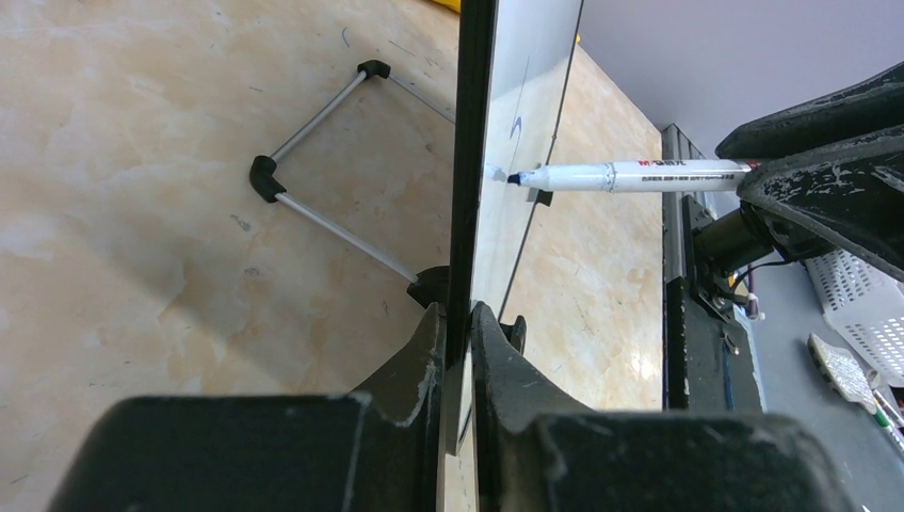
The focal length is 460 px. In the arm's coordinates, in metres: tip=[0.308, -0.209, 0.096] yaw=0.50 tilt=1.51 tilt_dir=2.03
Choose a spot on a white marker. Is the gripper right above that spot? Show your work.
White marker: at (648, 175)
Where the gripper would land: (459, 315)
Error right in the image ≈ 0.032 m
Error up in the image ≈ 0.032 m
Image right, in the arm's axes = (cos(yaw), sin(yaw)) = (cos(0.50), sin(0.50)) = (0.878, 0.479)
Image up, in the arm's axes = (-sin(yaw), cos(yaw)) = (-0.479, 0.878)
Move = error right × image right + error up × image up = 0.032 × (0.878, 0.479) + 0.032 × (-0.479, 0.878) = (0.013, 0.043) m
New position = tip + move = (0.308, -0.209) + (0.013, 0.043) = (0.321, -0.166) m
Length of the move = √(0.013² + 0.043²) = 0.045 m
Lined up (within 0.02 m)? 0.045 ≥ 0.02, so no
